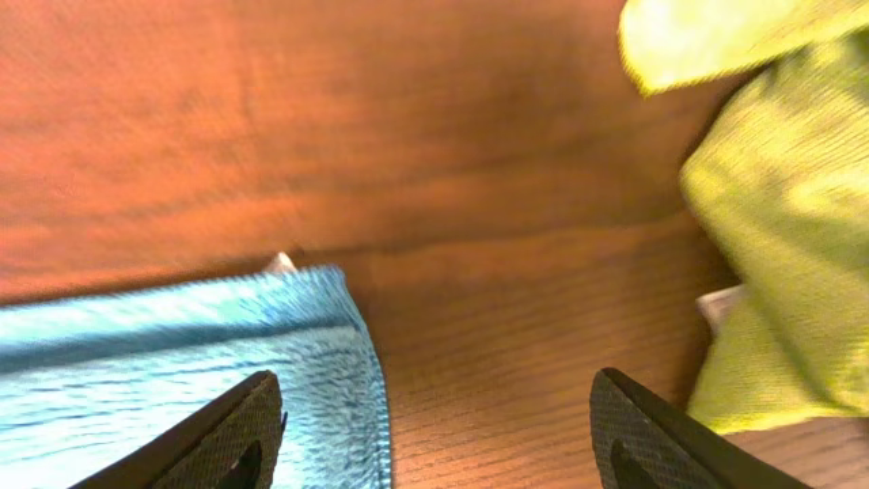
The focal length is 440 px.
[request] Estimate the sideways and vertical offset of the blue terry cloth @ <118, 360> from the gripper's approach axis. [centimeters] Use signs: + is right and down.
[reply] (-10.5, +2.6)
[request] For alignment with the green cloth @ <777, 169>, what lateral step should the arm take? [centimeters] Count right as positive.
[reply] +12.8
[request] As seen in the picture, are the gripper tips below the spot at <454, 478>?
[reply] no
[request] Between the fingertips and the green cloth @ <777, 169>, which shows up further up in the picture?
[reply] the green cloth @ <777, 169>
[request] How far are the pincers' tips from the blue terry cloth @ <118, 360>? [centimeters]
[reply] 11.7
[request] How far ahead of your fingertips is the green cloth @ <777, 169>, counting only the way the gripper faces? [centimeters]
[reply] 8.8
